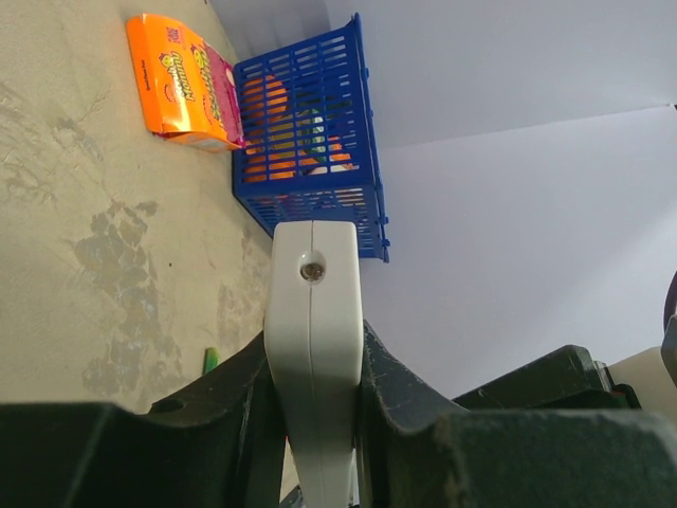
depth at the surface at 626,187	88.3 cm
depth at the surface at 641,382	17.7 cm
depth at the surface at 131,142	34.9 cm
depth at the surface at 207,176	50.1 cm
